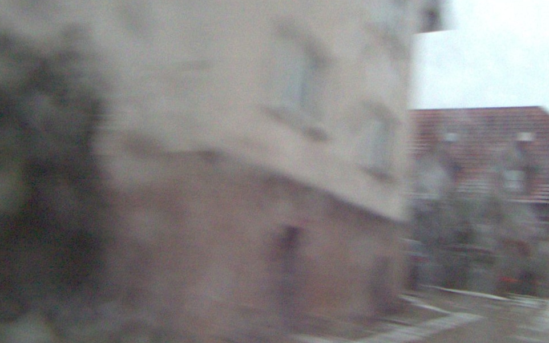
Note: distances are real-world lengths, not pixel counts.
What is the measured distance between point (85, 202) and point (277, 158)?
10.9ft

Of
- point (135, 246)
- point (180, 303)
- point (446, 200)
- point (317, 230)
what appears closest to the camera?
point (180, 303)

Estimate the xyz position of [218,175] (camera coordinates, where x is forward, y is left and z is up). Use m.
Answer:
(7.13, 0.70, -0.06)

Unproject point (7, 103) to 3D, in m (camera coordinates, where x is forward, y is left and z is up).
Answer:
(5.75, 2.61, 0.62)

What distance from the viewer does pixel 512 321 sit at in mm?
13245

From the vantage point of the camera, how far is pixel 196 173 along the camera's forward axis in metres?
7.11

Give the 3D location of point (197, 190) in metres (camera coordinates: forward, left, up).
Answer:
(7.06, 0.95, -0.24)

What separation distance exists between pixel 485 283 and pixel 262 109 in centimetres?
1582

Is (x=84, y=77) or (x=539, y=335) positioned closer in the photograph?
(x=84, y=77)

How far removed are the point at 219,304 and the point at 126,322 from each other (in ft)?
4.12

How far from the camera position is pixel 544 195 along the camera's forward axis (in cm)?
2519

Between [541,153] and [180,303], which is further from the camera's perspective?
[541,153]

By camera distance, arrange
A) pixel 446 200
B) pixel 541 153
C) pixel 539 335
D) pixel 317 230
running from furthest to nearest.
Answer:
pixel 541 153 > pixel 446 200 > pixel 539 335 > pixel 317 230

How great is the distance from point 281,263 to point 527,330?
641 centimetres

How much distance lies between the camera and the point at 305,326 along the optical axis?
9.26 metres

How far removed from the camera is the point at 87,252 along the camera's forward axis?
611 centimetres

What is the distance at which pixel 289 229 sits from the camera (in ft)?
30.0

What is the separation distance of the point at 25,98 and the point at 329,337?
5.46m

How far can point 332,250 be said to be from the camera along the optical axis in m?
10.2

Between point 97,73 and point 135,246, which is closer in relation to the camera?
point 97,73

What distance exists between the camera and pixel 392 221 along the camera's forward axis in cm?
1330

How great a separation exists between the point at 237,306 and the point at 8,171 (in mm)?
3235

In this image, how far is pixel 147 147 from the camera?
7769mm
